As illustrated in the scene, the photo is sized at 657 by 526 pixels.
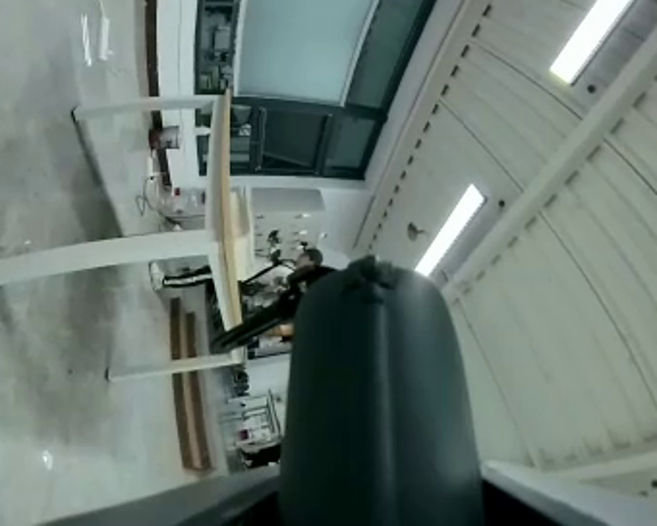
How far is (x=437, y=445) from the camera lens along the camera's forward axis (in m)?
0.06

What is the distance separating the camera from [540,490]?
0.05m

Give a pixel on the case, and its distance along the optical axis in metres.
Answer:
(379, 484), 0.057 metres

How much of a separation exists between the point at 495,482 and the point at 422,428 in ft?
0.11

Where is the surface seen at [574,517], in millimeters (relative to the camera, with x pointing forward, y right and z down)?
(37, 58, 60)

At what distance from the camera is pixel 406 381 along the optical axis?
2.91 inches

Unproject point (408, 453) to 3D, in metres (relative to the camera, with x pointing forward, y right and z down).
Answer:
(0.062, 0.019, 0.048)

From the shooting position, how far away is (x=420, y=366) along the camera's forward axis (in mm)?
78

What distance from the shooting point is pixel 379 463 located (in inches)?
2.39

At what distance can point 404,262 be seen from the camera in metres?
3.74

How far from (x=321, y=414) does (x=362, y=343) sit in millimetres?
24

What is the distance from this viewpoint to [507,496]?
55mm

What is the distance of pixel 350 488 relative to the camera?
5.8 centimetres
